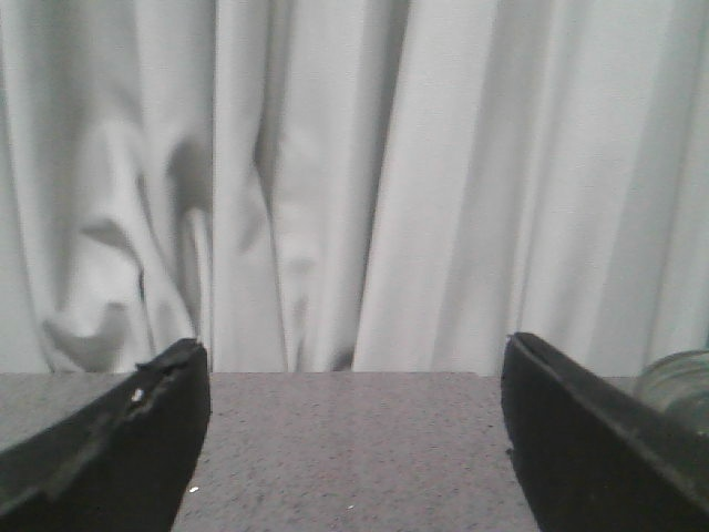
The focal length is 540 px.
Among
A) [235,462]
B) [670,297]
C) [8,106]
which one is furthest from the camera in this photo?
[670,297]

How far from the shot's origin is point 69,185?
549 mm

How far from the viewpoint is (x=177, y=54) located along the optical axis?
0.499 metres

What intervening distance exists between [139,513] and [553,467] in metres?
0.060

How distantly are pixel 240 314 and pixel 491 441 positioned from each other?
27.2cm

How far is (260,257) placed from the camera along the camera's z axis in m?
0.556

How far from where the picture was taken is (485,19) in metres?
0.499

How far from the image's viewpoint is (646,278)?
0.588 m

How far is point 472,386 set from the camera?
0.584 m

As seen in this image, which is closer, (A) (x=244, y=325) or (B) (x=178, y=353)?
(B) (x=178, y=353)

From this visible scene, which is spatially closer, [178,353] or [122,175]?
[178,353]

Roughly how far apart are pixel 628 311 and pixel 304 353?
0.355 meters

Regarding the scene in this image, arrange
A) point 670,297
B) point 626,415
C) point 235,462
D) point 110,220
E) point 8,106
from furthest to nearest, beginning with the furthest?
1. point 670,297
2. point 110,220
3. point 8,106
4. point 235,462
5. point 626,415

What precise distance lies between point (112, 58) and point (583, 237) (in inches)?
20.12

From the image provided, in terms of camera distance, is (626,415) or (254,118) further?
(254,118)

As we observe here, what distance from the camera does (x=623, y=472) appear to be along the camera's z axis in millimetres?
69

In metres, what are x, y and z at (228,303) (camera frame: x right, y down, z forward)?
(-0.130, 0.061, 0.559)

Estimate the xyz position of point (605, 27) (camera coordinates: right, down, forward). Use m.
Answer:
(0.237, -0.205, 0.522)

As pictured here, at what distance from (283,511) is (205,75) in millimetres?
379

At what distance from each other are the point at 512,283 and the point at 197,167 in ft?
1.174

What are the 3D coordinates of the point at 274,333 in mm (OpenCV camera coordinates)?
(-87, 96, 584)

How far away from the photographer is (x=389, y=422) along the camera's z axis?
509 mm

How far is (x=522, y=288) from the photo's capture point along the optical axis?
1.989 feet
